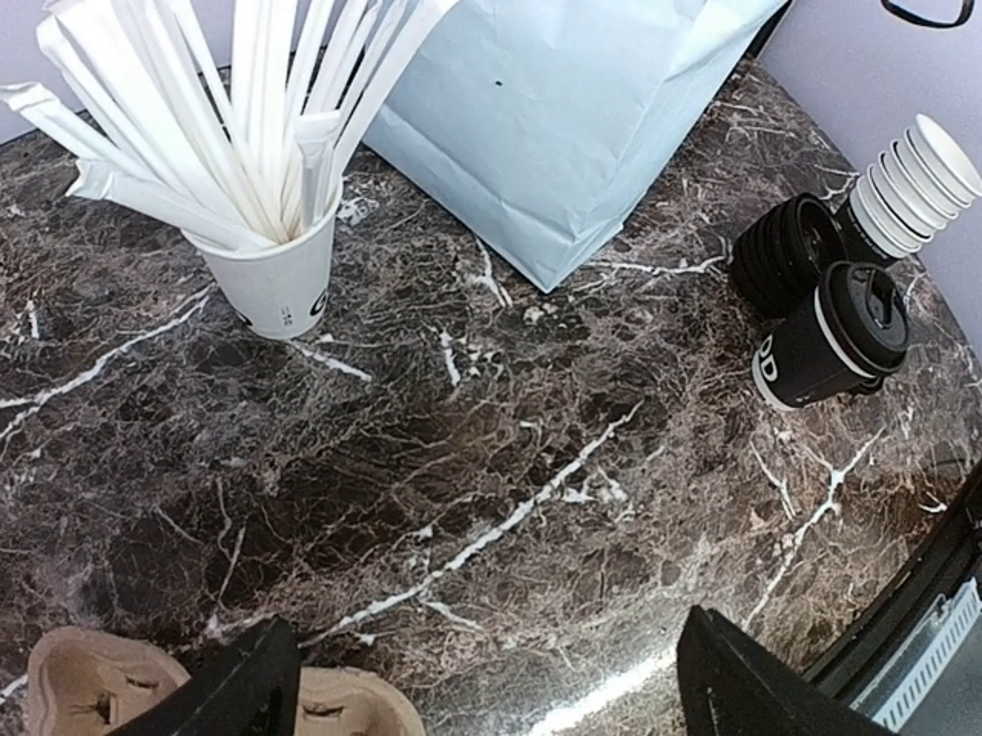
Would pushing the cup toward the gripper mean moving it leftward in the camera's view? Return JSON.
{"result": "yes"}
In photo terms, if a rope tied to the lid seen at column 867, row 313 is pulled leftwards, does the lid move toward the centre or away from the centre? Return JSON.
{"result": "toward the centre"}
